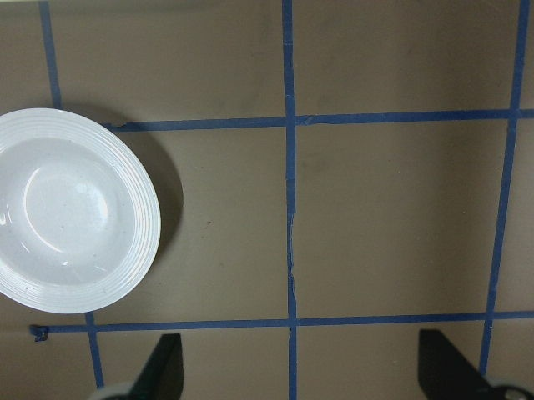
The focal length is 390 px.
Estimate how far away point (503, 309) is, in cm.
46.4
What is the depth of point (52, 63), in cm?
39.5
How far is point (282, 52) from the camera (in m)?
0.39
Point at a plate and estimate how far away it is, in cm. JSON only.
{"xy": [80, 221], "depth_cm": 43.1}
